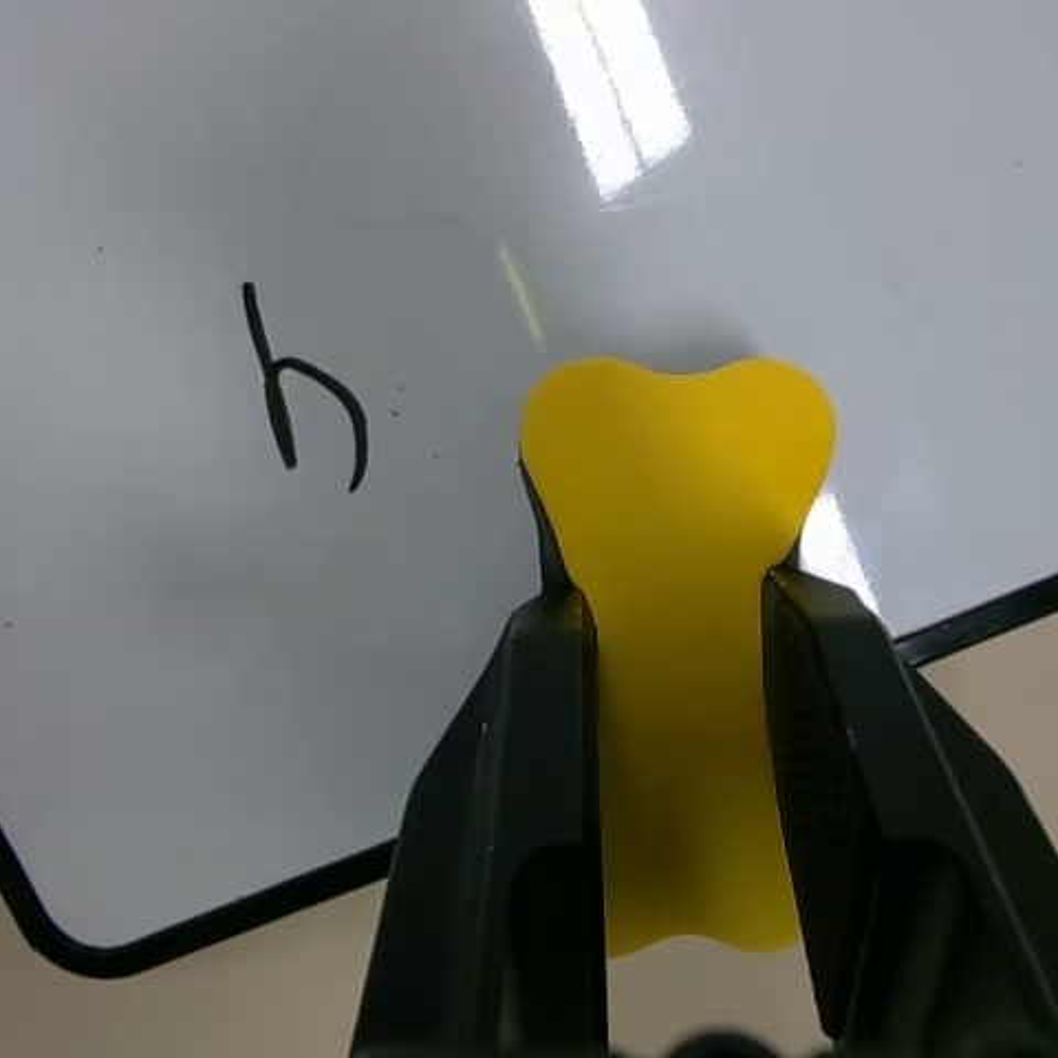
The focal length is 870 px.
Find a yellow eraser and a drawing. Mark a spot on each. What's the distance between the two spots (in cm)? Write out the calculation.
Yellow eraser: at (677, 477), depth ≈ 9.3 cm
Drawing: at (272, 378), depth ≈ 11.3 cm
Difference in the image plane ≈ 5.3 cm
Depth difference = 11.3 - 9.3 = 2.0 cm
Straight-line distance = sqrt(difference in the image plane^2 + depth difference^2) = sqrt(5.3^2 + 2.0^2) = 5.7 cm
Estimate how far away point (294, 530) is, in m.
0.116
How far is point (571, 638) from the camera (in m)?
0.077
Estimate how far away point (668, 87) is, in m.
0.105
